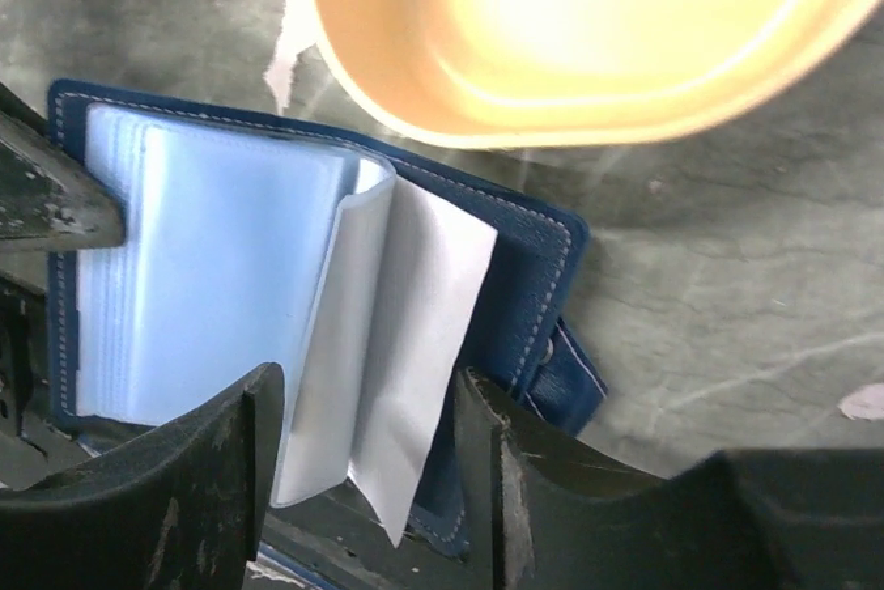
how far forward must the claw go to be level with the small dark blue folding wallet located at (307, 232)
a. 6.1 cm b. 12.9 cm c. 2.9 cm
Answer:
c
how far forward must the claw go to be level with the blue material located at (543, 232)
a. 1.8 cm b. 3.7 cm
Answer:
a
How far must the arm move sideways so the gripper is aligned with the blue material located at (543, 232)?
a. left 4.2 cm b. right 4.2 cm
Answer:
b
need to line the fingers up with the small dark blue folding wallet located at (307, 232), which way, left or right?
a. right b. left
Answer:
b
